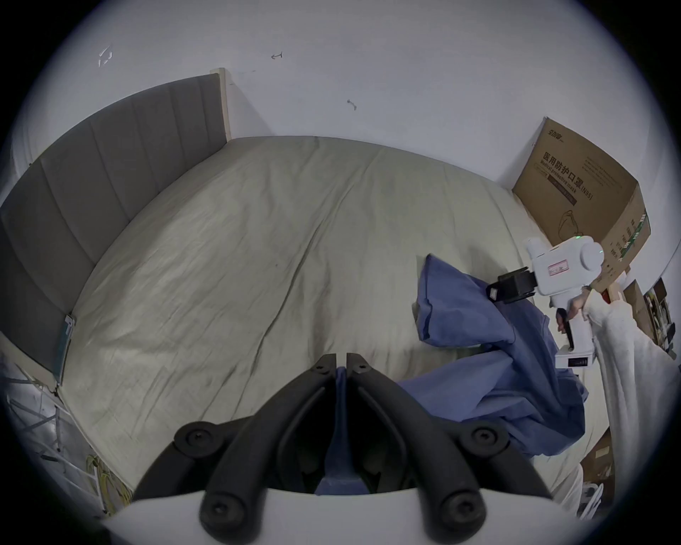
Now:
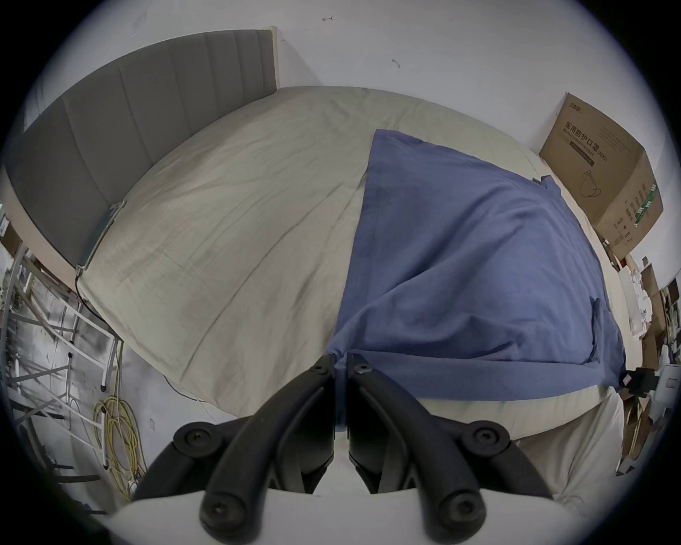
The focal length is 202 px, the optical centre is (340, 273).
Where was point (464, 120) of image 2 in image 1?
[427, 171]
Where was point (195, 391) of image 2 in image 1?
out of view
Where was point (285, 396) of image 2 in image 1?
on the gripper
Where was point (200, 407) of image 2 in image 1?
out of view
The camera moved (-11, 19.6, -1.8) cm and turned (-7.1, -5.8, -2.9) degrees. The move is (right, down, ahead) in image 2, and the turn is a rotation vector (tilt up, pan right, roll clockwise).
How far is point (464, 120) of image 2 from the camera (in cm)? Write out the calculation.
Same point in image 1: (427, 171)
Lens distortion: too large to triangulate
Estimated depth ≈ 55.7 cm
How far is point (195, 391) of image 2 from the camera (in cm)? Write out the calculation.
Same point in image 1: out of view, so can't triangulate
Estimated depth ≈ 11.5 cm
